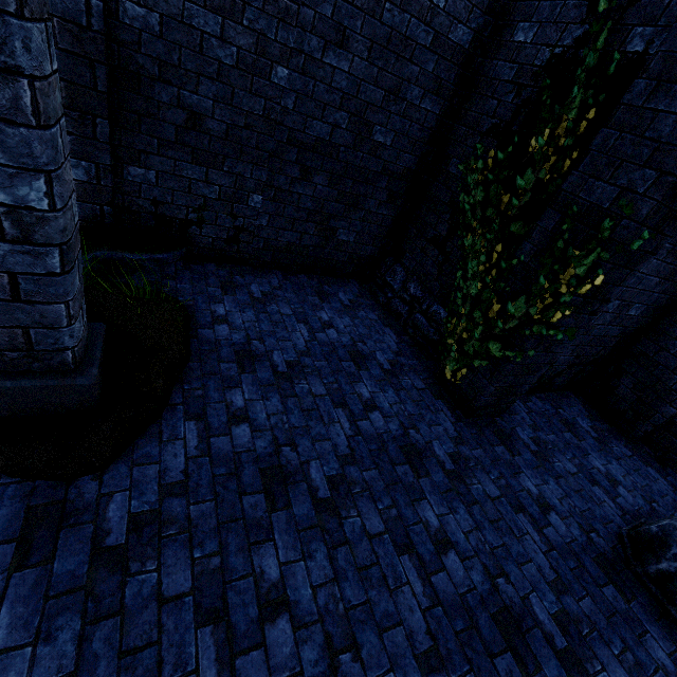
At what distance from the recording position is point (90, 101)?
11.6ft

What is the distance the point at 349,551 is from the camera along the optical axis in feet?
8.57

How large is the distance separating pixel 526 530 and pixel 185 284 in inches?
191

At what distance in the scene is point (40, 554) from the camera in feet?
6.61

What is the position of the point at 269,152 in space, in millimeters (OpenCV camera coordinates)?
(-923, -2472, 4508)

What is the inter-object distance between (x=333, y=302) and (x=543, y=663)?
4.54 metres

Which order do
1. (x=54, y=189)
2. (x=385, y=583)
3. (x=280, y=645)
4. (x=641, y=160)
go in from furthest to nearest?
(x=641, y=160)
(x=385, y=583)
(x=280, y=645)
(x=54, y=189)

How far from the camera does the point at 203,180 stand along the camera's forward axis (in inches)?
175

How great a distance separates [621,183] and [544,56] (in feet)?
6.80

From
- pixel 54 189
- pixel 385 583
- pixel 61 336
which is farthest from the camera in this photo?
pixel 385 583

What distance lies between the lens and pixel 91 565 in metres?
2.05

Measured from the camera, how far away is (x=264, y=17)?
11.9 feet

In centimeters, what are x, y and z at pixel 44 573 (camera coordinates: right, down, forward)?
(-170, 136, 196)

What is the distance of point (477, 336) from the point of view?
4.02m

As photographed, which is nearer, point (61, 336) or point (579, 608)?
point (61, 336)

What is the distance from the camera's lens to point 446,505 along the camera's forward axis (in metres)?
3.24

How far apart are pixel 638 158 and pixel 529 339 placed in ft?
5.82

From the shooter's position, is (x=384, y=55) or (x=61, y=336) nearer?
(x=61, y=336)

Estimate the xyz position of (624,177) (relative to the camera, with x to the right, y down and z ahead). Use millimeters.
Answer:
(2468, -1392, 2920)

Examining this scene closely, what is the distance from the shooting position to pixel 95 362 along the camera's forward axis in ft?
8.47

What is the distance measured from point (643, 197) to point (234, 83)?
168 inches

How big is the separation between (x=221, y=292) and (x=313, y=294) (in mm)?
1462

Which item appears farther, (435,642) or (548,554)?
(548,554)
